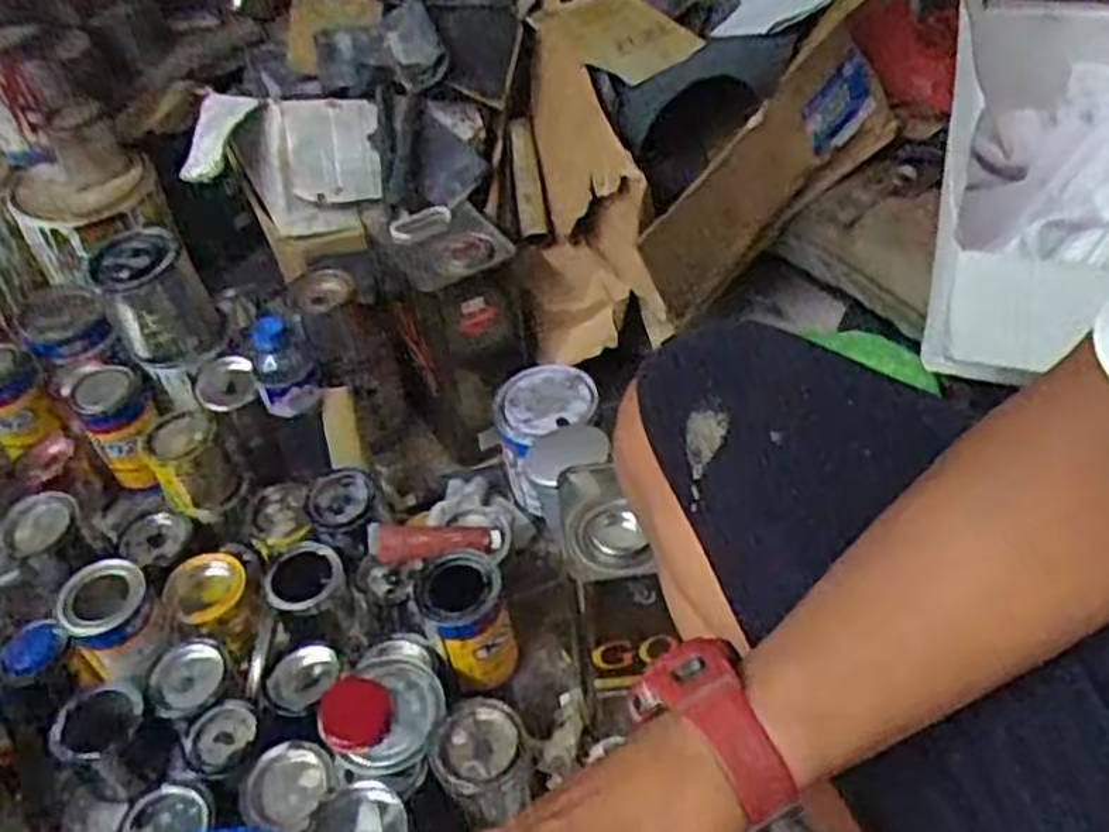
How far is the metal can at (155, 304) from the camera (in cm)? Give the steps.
Edge pixels: (119, 234), (190, 359)
Actual size ≈ 14.9 cm
Apparent size = √((190 - 119)² + (359 - 234)²) = 144 px
Focal length ≈ 940 px
Distance = focal length · actual size / apparent size = 940 · 14.9 / 144 = 97.3 cm
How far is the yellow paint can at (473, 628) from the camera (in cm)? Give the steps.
Edge pixels: (448, 553), (483, 690)
Actual size ≈ 12.5 cm
Apparent size = √((483 - 448)² + (690 - 553)²) = 141 px
Distance = focal length · actual size / apparent size = 940 · 12.5 / 141 = 83.3 cm
